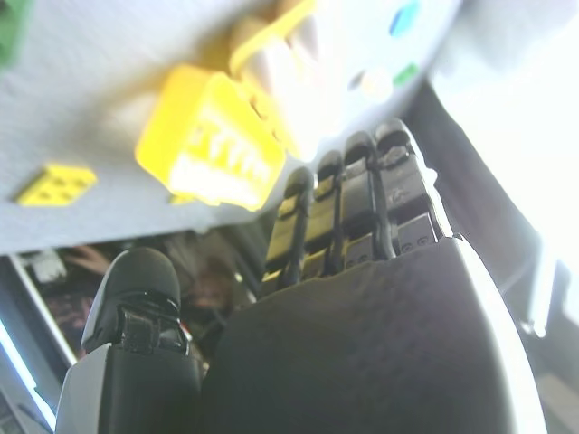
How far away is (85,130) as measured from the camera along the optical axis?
20.3cm

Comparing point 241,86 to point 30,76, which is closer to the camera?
point 30,76

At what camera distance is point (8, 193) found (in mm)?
207

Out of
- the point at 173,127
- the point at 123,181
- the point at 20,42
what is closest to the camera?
the point at 20,42

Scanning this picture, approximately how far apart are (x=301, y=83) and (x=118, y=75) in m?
0.117

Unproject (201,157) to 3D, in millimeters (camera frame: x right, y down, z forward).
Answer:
(-87, -59, 239)

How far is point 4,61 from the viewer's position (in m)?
0.130

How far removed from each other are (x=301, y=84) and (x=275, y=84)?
2.0cm

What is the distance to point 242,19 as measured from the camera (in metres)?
0.202

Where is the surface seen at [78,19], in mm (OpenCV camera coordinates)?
(-113, -103, 141)

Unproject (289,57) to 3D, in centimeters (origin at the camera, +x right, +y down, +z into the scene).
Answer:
(-1.3, -11.7, 20.1)

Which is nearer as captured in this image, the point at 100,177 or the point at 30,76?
the point at 30,76

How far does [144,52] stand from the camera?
0.180m

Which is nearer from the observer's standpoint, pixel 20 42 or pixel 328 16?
pixel 20 42

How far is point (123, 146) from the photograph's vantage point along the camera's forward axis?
24.0 cm

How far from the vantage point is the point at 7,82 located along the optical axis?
14.6 centimetres

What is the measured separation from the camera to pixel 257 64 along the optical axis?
0.654ft

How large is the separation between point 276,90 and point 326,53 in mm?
43

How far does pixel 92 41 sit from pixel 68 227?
0.203m

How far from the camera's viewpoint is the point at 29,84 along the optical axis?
153mm

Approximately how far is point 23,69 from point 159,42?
0.234ft

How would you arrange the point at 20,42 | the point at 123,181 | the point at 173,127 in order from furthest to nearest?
1. the point at 123,181
2. the point at 173,127
3. the point at 20,42

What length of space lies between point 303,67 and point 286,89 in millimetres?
18
